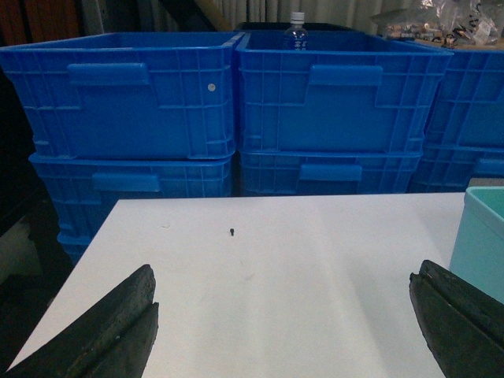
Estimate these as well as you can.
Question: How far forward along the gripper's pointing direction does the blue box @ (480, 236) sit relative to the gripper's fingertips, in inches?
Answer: Around 6.2 in forward.

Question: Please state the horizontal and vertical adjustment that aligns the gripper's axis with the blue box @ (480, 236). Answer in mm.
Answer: It's 195 mm right and 109 mm down in the gripper's frame.

